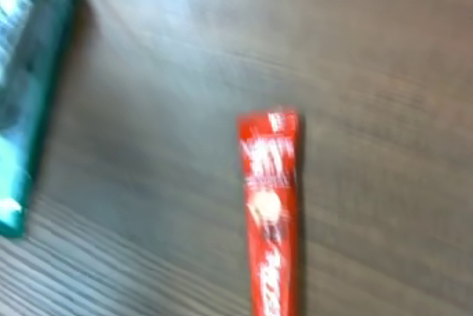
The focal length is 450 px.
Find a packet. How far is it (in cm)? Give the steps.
Position in the image: (266, 127)
Endpoints: (249, 251), (297, 250)
Size in pixels = sqrt((297 - 249)^2 + (251 - 250)^2) = 48 px
Physical size: about 2.7 cm
Depth = focal length * physical size / size in pixels = 450 * 2.7 / 48 = 25.3 cm
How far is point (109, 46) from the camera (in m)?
0.278
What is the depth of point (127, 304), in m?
0.294
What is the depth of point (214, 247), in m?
0.269
